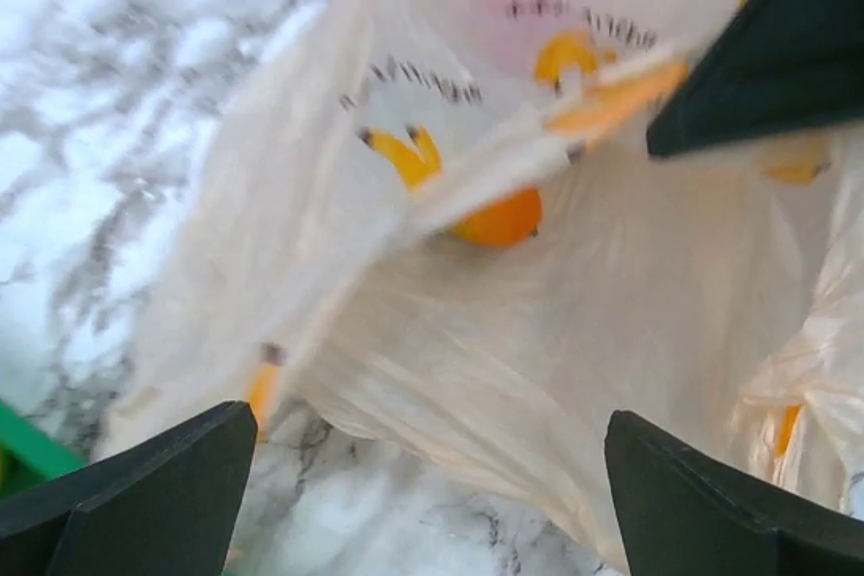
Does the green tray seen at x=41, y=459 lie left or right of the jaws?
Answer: left
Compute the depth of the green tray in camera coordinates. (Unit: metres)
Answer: 0.247
